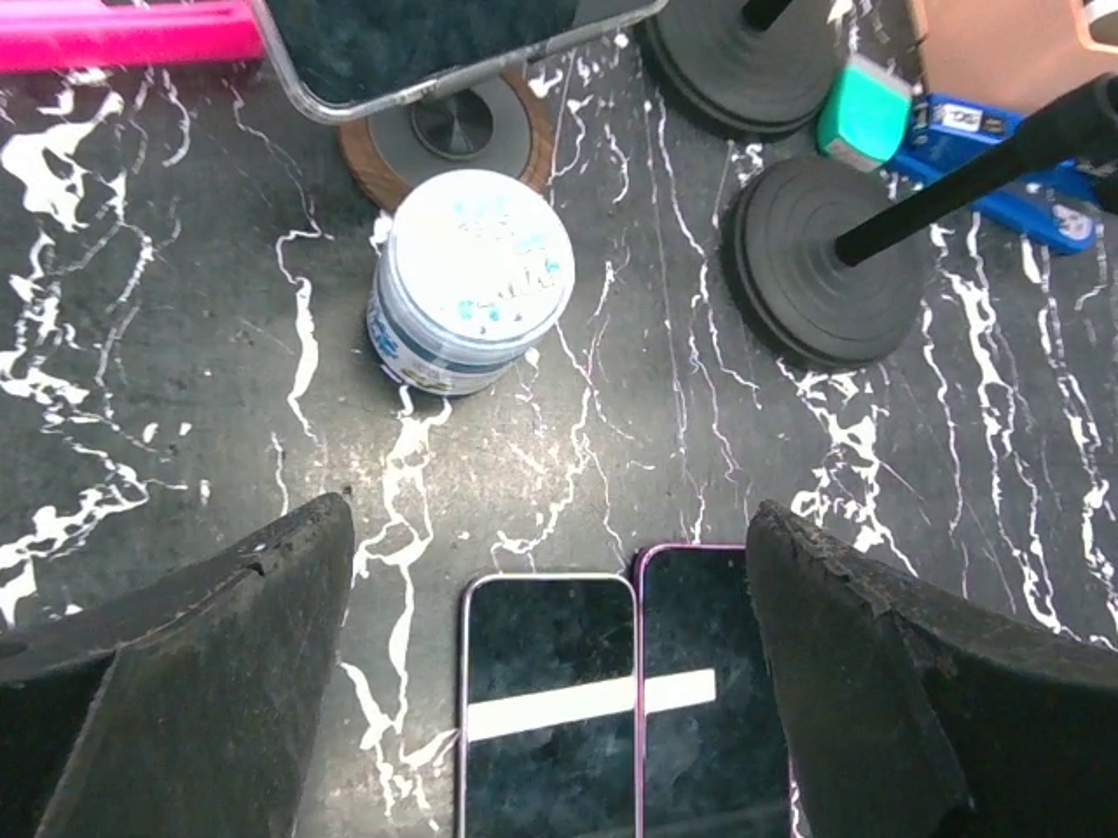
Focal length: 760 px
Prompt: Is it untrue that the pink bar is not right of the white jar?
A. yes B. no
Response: B.

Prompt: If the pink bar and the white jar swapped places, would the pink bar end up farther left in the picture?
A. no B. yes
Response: A.

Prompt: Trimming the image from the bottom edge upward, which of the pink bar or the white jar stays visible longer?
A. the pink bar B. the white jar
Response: A.

